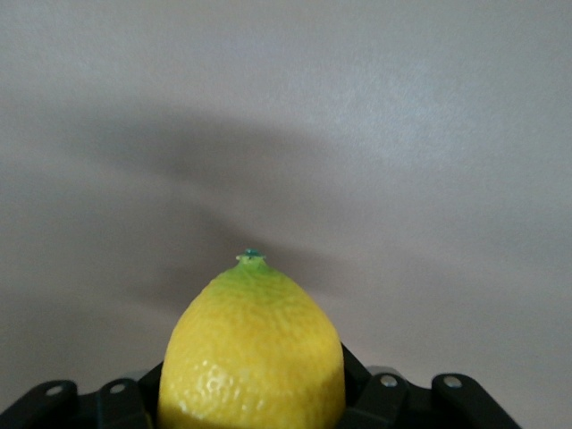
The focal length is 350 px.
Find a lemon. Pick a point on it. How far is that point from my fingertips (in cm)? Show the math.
Where the fingertips would meet: pixel (265, 341), depth ≈ 16.4 cm
Lemon: pixel (255, 357), depth ≈ 9.2 cm
Ahead = object depth - fingertip depth = 9.2 - 16.4 = -7.2 cm
Right of the fingertips ≈ 0.2 cm
Down from the fingertips ≈ -2.2 cm
Total distance = √(ahead² + right² + down²) = √((-7.2)² + 0.2² + (-2.2)²) = 7.5 cm
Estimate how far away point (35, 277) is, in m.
0.25
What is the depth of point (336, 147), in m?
0.22
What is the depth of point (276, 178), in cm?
22.9
